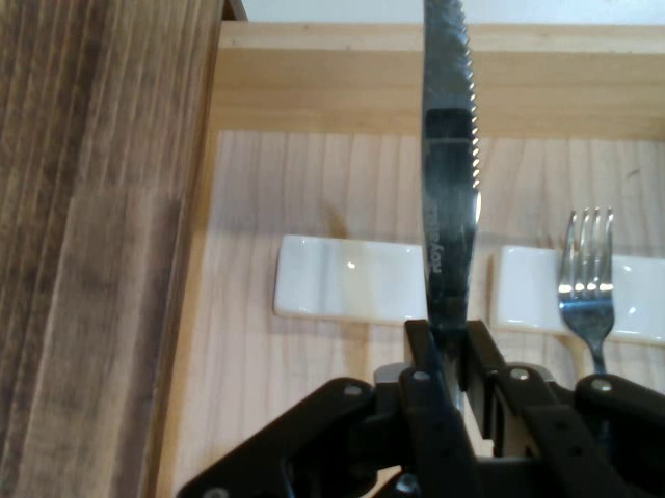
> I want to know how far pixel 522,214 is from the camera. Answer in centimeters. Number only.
36
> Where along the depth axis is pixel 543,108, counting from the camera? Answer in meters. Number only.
0.34
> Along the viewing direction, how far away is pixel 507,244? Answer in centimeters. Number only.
36
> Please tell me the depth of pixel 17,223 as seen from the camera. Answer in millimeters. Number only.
266
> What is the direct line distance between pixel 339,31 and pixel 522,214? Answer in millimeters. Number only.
146
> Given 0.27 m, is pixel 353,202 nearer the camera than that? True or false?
False
